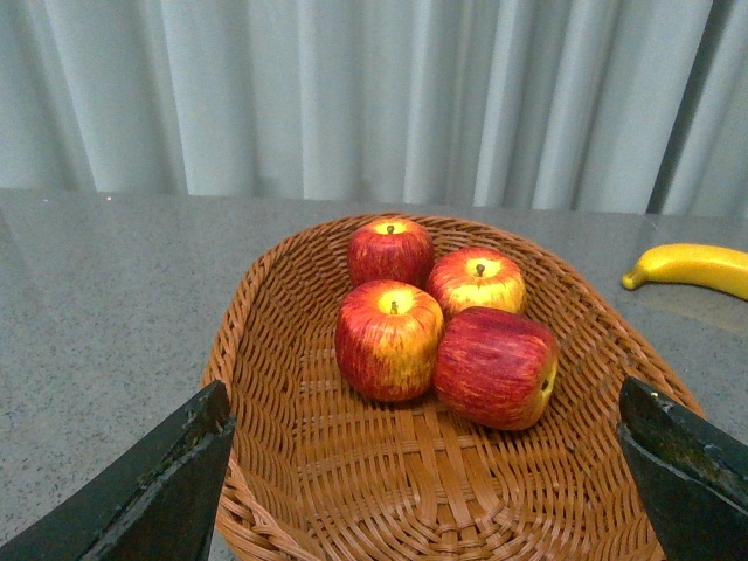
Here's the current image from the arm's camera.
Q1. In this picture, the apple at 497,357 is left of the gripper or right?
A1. right

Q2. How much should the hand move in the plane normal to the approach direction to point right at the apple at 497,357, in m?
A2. Shift 0.056 meters right and 0.084 meters down.

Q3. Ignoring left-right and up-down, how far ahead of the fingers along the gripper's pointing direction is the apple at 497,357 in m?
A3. Around 0.115 meters to go.

